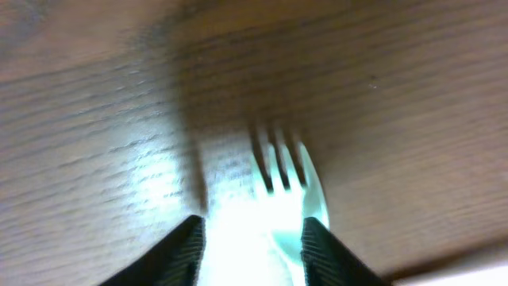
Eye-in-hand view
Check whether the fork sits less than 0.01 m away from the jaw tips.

No.

